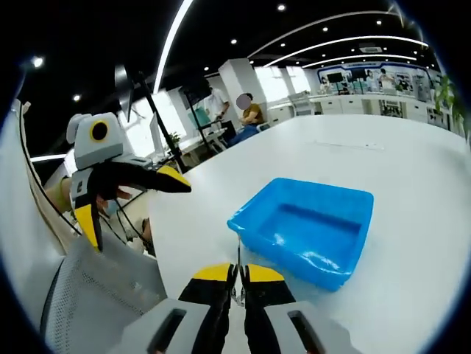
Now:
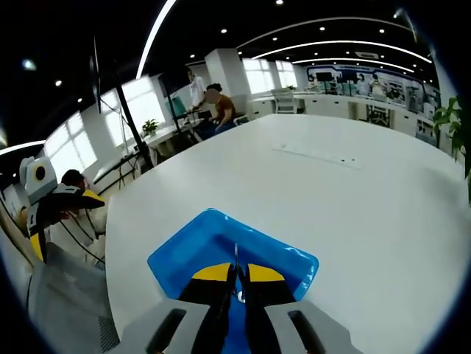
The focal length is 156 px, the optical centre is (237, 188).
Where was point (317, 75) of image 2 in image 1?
[328, 77]
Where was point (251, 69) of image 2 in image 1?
[264, 78]
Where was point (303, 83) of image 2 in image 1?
[316, 87]
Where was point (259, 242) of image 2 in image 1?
[324, 194]
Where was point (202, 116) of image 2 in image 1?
[225, 126]
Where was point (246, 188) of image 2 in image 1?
[293, 171]
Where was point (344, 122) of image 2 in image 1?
[361, 116]
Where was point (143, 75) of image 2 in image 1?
[160, 90]
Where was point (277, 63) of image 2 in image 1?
[288, 68]
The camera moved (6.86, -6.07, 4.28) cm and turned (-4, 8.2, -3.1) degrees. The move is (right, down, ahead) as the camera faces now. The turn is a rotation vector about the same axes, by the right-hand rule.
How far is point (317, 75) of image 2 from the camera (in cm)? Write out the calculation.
Same point in image 1: (328, 77)
Lens distortion: too large to triangulate
Estimated depth ≈ 342.9 cm
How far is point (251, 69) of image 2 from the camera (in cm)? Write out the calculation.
Same point in image 1: (264, 78)
Lens distortion: too large to triangulate
Estimated depth ≈ 403.4 cm
